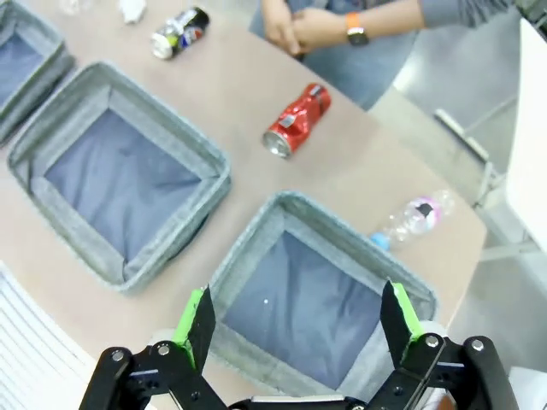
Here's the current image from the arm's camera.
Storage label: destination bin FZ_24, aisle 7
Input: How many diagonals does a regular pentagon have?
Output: A regular pentagon has five diagonals.
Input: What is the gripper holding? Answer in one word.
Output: Nothing
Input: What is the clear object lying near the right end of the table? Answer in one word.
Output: Bottle
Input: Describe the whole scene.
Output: Grey fabric bins sit on a light-coloured table, with a red can, a darker can and a clear plastic bottle around them. A person with an orange-banded watch is at the far side of the table. Two black gripper fingers with green strips reach in from the bottom of the view.
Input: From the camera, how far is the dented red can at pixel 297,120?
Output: Roughly 45 centimetres.
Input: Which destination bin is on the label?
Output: FZ_24
